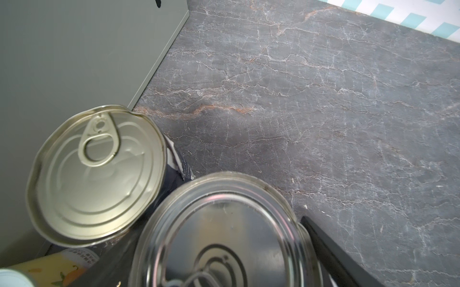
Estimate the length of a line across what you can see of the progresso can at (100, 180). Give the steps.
Real size ≈ 7.1 cm
Opposite edges: (59, 127), (133, 223)
Size in pixels = √((133 - 59)² + (223 - 127)²) = 121 px
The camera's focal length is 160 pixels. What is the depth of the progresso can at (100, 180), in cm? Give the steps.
Distance from the camera = focal length · real size / size in pixels = 160 · 7.1 / 121 = 9.4 cm
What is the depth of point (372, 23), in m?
0.299
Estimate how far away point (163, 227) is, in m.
0.075
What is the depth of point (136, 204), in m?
0.087
